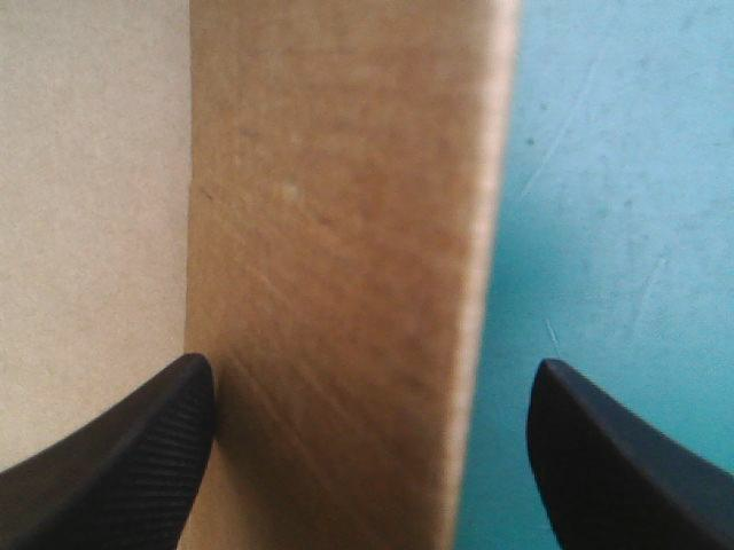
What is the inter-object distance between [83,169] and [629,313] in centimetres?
16.4

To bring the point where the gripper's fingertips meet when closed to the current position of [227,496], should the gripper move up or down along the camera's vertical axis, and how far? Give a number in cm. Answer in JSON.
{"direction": "down", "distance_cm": 2.4}

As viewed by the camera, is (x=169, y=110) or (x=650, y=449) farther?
(x=169, y=110)

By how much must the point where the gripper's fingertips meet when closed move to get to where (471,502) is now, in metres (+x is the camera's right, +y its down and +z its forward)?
(0.033, 0.049, 0.060)

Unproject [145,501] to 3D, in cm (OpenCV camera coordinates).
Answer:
(-3.4, 4.0, 8.9)

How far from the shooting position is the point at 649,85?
5.87 inches

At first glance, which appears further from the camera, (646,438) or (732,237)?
(732,237)

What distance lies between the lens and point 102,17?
0.517 feet

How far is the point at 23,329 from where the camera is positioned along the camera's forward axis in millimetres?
183

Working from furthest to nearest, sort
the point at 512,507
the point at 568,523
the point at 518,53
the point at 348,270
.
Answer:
the point at 512,507 → the point at 518,53 → the point at 568,523 → the point at 348,270

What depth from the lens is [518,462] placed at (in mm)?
177

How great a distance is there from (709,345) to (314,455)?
0.420 ft

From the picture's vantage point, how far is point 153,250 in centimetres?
17.2

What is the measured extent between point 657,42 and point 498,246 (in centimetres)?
6.6

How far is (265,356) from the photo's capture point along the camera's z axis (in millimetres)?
105

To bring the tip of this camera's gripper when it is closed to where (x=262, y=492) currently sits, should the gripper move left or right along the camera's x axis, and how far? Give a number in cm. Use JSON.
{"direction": "left", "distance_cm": 2.1}

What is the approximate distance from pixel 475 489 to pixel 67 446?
0.134 m

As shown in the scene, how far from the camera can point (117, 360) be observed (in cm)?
18.2

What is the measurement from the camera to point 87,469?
0.250ft

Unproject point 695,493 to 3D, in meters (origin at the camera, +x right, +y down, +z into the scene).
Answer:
(0.042, 0.031, 0.073)

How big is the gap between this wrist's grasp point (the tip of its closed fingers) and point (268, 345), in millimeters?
30

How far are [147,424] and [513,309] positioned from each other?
110 mm

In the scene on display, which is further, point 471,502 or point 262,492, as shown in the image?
point 471,502

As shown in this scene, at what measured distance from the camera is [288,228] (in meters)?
0.096

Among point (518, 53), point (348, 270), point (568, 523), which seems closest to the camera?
point (348, 270)

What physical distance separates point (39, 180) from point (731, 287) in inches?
7.89

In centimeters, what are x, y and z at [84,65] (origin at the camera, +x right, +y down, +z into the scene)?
(-7.9, -5.1, 16.1)
